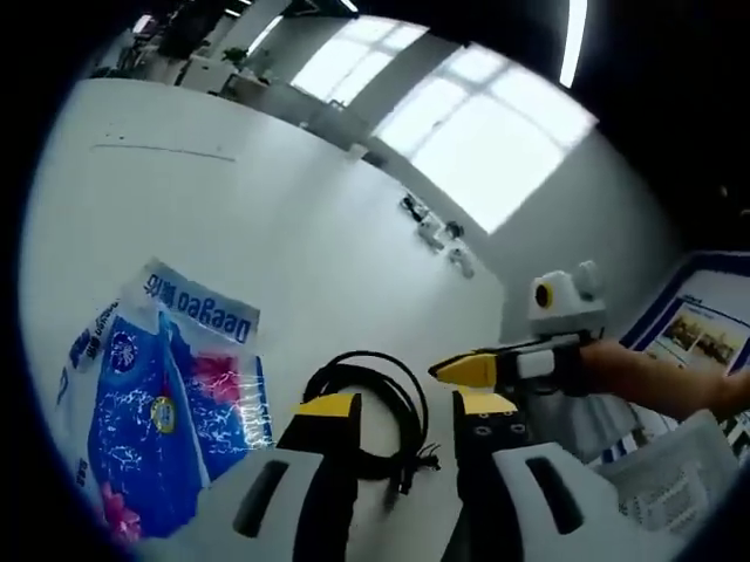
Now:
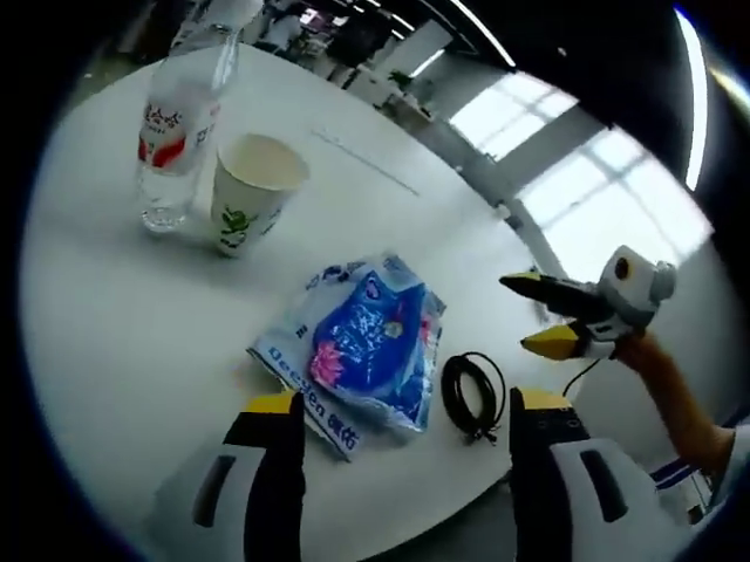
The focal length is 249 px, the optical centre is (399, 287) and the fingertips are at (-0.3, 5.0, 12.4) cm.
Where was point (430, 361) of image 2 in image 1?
[256, 421]
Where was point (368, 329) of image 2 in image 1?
[135, 431]
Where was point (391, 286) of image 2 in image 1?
[153, 326]
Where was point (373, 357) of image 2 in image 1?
[162, 476]
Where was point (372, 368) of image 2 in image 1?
[167, 494]
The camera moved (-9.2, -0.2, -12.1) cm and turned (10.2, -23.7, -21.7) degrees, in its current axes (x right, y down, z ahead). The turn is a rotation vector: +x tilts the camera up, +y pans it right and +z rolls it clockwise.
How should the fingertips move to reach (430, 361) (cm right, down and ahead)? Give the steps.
Match in image 1: (256, 421)
Lens distortion: too large to triangulate
Estimated depth ~ 24.3 cm
Right of the camera ~ 3.2 cm
Down from the camera ~ 7.5 cm
Offset = (right, down, depth) - fingertips = (3.2, 7.5, 24.3) - (-0.3, 5.0, 12.4) = (3.5, 2.5, 11.9) cm
Between the fingers? no
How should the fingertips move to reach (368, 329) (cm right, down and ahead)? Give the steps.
Match in image 1: (135, 431)
Lens distortion: too large to triangulate
Estimated depth ~ 21.1 cm
Right of the camera ~ -2.7 cm
Down from the camera ~ 3.7 cm
Offset = (right, down, depth) - fingertips = (-2.7, 3.7, 21.1) - (-0.3, 5.0, 12.4) = (-2.4, -1.3, 8.7) cm
Between the fingers? no
